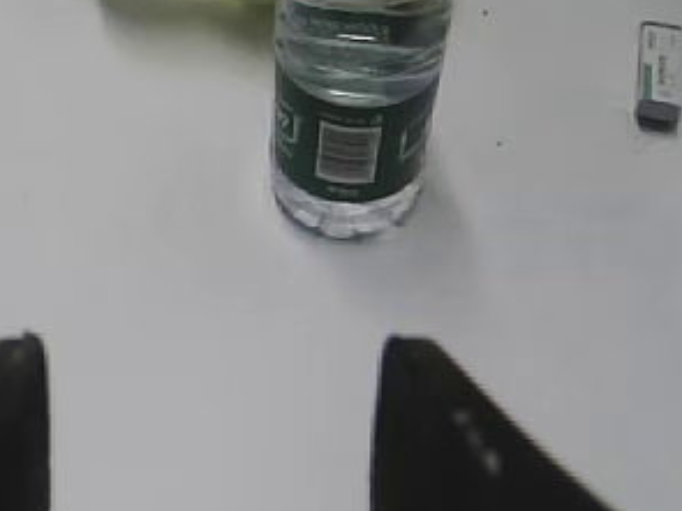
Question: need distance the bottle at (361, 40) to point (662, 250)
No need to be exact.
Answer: 16cm.

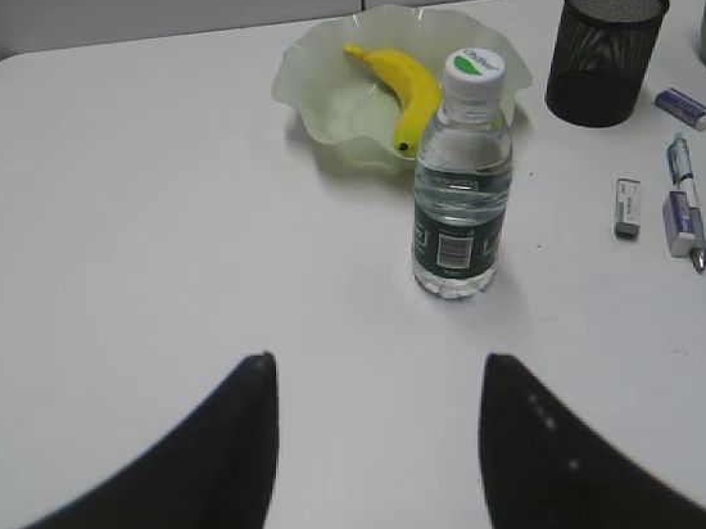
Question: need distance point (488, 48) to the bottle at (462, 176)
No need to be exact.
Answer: 26cm.

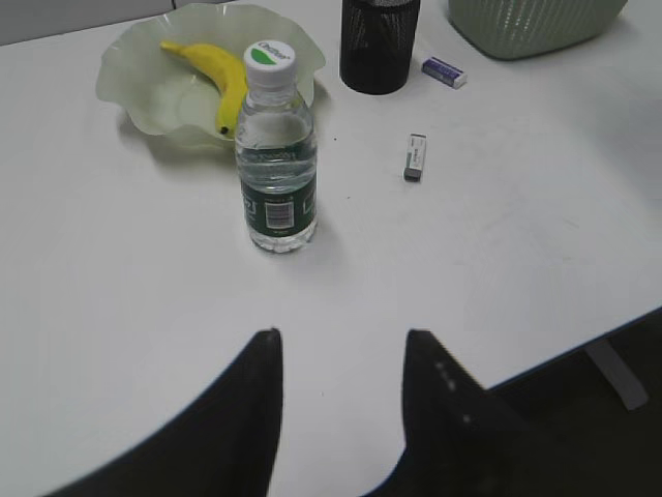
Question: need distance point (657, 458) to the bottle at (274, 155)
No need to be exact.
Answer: 121cm.

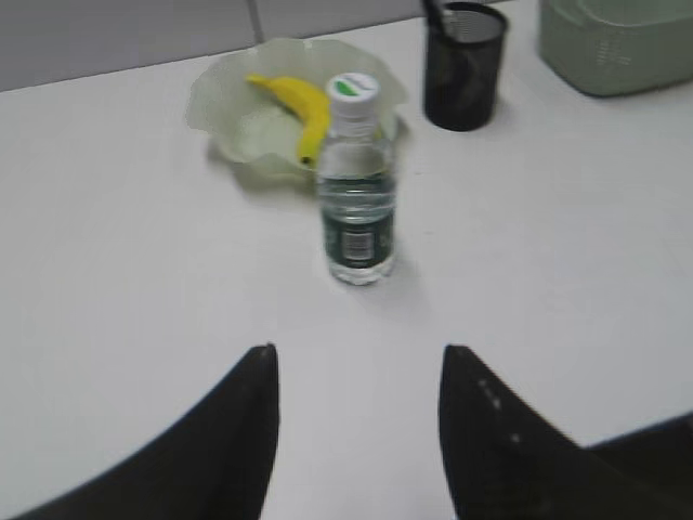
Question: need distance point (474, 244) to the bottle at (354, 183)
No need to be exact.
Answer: 15cm.

